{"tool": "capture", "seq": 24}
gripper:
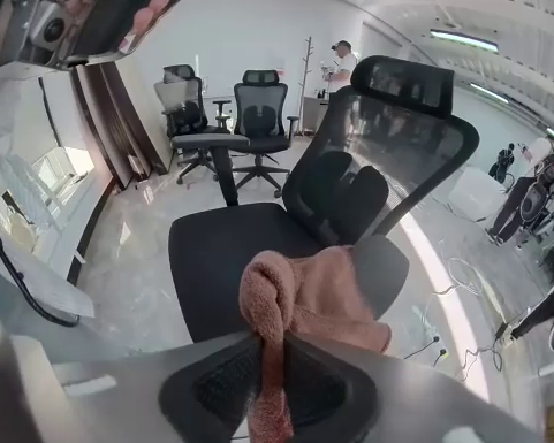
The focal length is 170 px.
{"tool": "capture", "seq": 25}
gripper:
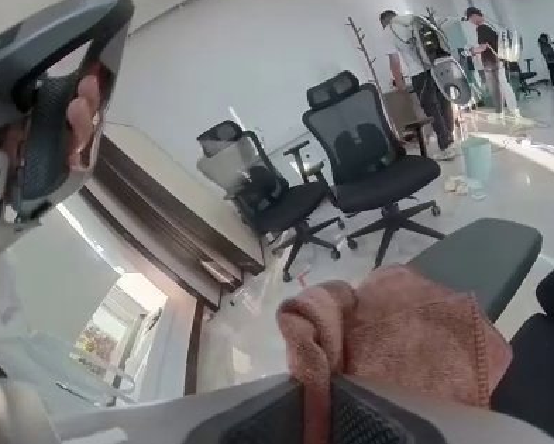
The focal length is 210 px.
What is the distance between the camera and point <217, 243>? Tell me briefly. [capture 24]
The camera is 528 mm from point <217, 243>.
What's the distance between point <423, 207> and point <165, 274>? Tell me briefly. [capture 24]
Roughly 2659 mm.
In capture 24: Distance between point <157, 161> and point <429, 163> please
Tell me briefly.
Approximately 2368 mm.
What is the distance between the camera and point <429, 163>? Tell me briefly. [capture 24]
Approximately 378 mm.
